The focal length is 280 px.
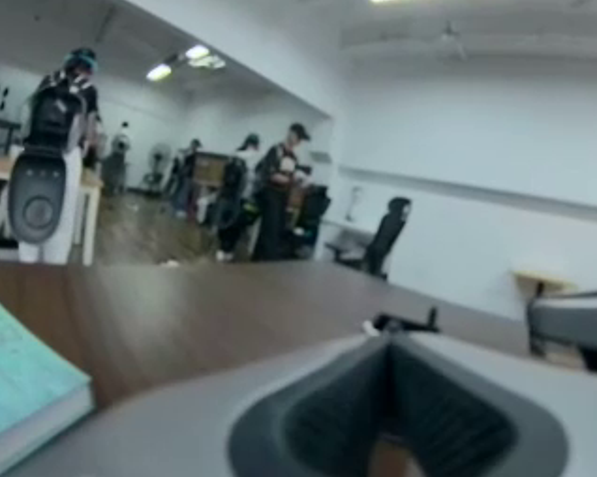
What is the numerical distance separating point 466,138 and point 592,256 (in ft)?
6.137

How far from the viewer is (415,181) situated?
10.264ft

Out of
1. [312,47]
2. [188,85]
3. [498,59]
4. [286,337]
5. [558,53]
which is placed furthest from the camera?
[188,85]

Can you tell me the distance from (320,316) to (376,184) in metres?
3.144

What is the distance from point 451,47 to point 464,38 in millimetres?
325

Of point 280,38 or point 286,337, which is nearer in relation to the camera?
point 286,337

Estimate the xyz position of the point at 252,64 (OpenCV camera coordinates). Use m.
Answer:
(-0.584, -1.827, 2.794)

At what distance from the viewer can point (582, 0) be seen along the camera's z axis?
112.9 cm

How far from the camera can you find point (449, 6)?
2.109 meters

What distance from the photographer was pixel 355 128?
12.183ft

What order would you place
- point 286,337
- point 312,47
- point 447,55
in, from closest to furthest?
point 286,337 < point 447,55 < point 312,47

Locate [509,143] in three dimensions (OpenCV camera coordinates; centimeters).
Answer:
(218.5, -97.5, 231.1)

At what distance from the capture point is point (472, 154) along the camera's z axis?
2.614m

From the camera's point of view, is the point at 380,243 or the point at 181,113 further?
the point at 181,113

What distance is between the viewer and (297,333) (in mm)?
545

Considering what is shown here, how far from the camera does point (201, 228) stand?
16.777 ft

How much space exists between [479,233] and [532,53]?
221.3cm

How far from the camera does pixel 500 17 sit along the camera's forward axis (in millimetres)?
1879

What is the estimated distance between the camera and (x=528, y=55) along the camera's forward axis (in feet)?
6.731

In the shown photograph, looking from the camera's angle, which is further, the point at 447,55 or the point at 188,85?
the point at 188,85

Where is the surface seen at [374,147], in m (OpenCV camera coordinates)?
(0.964, -1.198, 3.502)

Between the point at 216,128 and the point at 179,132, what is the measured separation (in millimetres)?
955

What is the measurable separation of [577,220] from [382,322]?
9.818ft
